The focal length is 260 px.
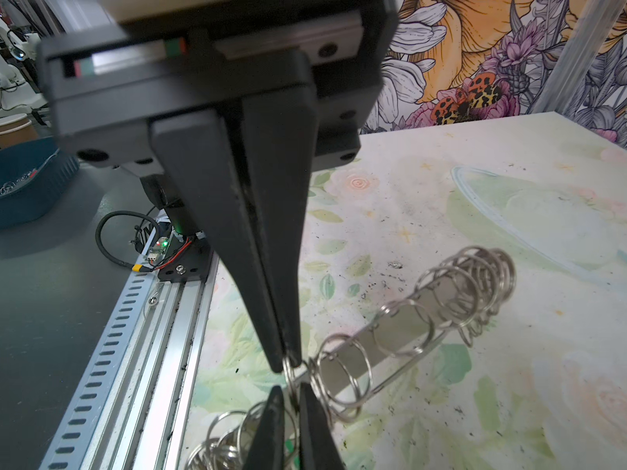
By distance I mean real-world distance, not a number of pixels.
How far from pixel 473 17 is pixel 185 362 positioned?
74.9 cm

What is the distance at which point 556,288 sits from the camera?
32.7cm

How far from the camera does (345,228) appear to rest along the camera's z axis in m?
0.409

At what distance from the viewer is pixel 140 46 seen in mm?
69

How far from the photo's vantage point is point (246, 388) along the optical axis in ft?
0.835

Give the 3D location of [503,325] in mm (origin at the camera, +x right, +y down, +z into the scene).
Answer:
(201, 91, 296)

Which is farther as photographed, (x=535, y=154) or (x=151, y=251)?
(x=535, y=154)

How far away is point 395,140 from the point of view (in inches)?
23.35

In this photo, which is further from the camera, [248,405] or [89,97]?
[248,405]

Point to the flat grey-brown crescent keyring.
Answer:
(402, 325)

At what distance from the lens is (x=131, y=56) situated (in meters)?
0.068

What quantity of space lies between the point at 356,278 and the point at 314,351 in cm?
10.6

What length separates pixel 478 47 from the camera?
597 millimetres

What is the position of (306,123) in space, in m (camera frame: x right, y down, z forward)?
(-0.002, -0.028, 0.072)

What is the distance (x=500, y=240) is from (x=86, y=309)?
565mm

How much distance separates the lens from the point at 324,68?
89mm

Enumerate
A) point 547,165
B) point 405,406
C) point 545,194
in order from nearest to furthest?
point 405,406 < point 545,194 < point 547,165

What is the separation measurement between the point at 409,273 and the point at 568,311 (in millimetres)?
160
